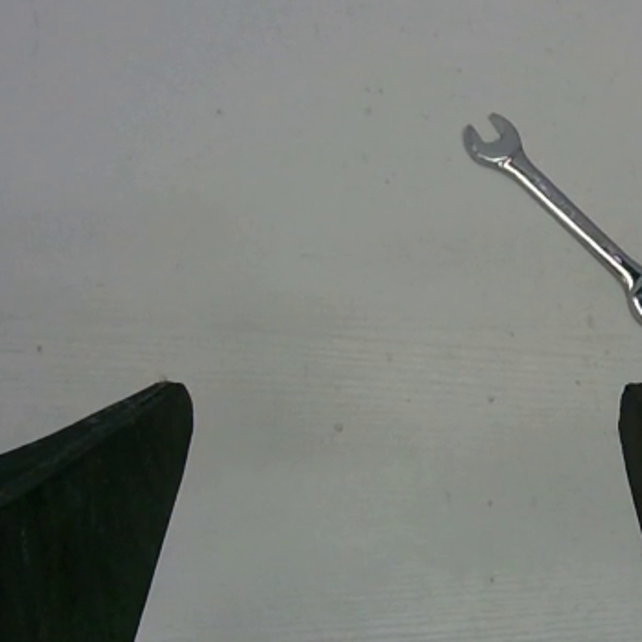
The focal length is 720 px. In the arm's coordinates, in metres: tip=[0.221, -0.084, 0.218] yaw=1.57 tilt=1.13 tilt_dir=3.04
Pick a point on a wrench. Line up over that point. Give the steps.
Wrench: pixel (503, 153)
Spot straight below the gripper: (332, 456)
Error right in the image ≈ 0.097 m
Error up in the image ≈ 0.179 m
Image right, in the arm's axes = (cos(yaw), sin(yaw)) = (cos(1.57), sin(1.57)) = (0.001, 1.000)
Image up, in the arm's axes = (-sin(yaw), cos(yaw)) = (-1.000, 0.001)
Move = error right · image right + error up · image up = 0.097 · (0.001, 1.000) + 0.179 · (-1.000, 0.001) = (-0.179, 0.097) m
Target = tip + move = (0.221, -0.084) + (-0.179, 0.097) = (0.042, 0.013) m
Length of the move = √((-0.179)² + 0.097²) = 0.204 m
Lined up before moving (within 0.02 m)? 0.204 ≥ 0.02, so no
